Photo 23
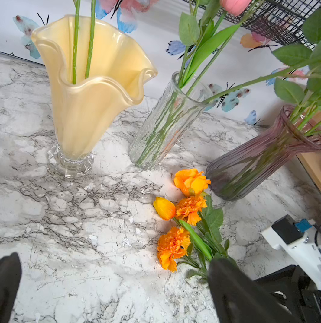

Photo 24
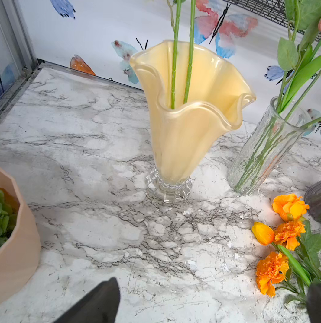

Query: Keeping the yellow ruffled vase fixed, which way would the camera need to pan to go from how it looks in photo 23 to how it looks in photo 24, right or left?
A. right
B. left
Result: B
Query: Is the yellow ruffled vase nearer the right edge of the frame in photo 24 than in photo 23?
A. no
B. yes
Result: B
